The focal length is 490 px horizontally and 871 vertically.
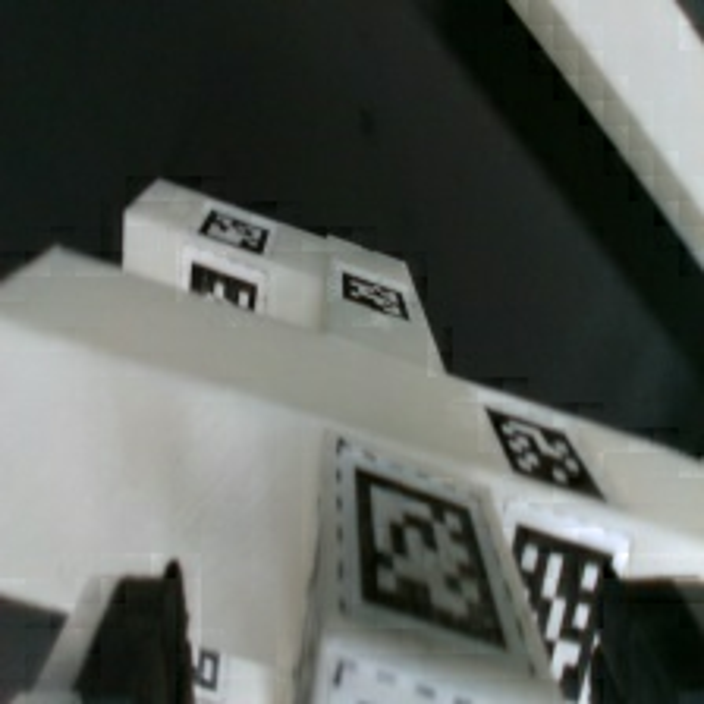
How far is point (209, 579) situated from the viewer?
0.09 meters

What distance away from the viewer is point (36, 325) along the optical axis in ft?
0.27

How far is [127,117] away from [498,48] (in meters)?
0.13

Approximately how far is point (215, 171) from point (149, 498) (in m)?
0.10

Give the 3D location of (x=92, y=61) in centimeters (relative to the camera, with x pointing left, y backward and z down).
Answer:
(8.9, -16.7, -5.4)

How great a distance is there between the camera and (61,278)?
0.10 metres

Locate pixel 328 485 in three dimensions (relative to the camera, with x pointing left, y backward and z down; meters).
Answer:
(0.004, -0.076, 0.012)

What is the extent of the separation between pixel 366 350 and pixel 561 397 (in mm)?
116

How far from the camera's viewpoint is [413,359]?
0.12 metres

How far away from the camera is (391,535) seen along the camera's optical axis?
72 mm

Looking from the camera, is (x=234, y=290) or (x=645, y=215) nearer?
(x=234, y=290)

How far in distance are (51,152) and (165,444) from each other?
0.399 ft

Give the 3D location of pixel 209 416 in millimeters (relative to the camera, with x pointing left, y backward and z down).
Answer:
(25, -85, 7)

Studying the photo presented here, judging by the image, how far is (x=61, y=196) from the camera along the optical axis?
0.17 meters

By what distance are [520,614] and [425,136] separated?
0.13 meters

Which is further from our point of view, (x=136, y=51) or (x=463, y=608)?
(x=136, y=51)

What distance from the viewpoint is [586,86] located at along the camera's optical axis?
0.16 meters

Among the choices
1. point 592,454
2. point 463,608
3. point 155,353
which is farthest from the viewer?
point 592,454

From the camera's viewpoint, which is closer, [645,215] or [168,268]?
[168,268]

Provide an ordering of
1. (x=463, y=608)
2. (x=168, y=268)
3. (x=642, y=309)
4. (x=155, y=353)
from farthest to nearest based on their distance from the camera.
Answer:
(x=642, y=309), (x=168, y=268), (x=155, y=353), (x=463, y=608)

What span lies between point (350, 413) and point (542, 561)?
0.04 metres

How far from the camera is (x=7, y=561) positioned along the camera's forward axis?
8.7 centimetres

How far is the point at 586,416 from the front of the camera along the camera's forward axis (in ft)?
0.66
